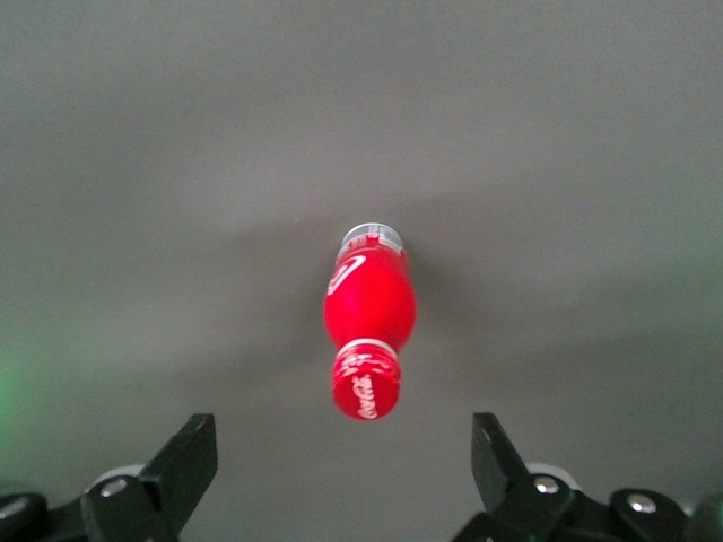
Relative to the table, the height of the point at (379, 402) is 18.8 centimetres.
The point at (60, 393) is 0.0 centimetres above the table.
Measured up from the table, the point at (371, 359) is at 18.2 centimetres.
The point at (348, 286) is 12.7 centimetres above the table.
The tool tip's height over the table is 20.7 centimetres.
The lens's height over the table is 33.7 centimetres.
